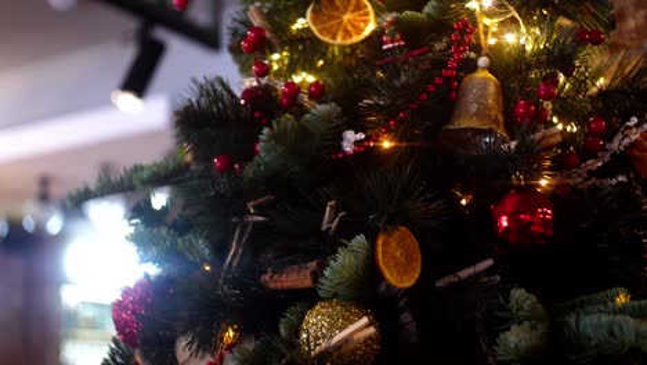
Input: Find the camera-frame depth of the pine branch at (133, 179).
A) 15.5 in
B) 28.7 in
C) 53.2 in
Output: C)
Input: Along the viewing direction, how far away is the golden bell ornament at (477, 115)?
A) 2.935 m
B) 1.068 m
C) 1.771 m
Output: B)
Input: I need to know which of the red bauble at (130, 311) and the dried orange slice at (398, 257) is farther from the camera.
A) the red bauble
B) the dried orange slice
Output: A)
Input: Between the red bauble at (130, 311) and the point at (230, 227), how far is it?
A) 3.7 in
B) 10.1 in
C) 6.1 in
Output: C)
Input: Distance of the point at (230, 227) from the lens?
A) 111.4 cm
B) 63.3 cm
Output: A)
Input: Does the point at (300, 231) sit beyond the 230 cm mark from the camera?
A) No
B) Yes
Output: A)
